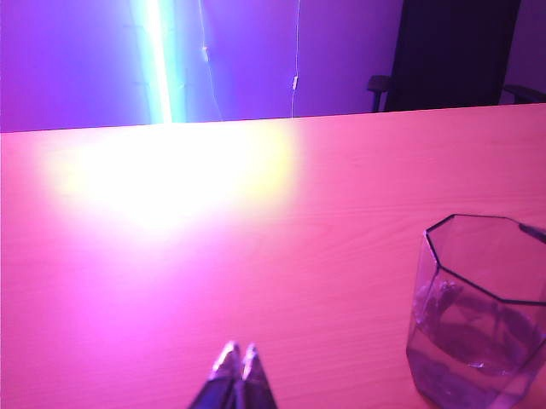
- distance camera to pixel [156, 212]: 43 centimeters
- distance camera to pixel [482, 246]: 24 centimeters
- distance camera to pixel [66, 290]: 32 centimeters
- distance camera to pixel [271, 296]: 32 centimeters
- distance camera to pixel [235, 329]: 29 centimeters
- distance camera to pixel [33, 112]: 170 centimeters
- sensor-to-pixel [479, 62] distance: 161 centimeters
